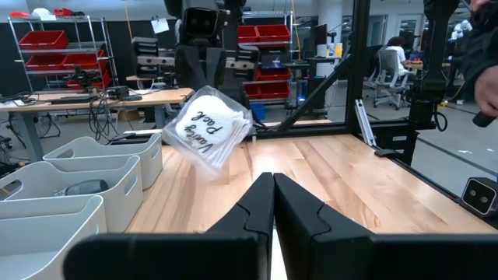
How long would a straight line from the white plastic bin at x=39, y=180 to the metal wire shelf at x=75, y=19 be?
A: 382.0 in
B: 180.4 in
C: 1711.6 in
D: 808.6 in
B
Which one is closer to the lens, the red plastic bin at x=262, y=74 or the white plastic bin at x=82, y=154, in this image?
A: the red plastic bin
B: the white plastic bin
B
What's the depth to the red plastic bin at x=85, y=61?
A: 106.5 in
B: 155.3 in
B
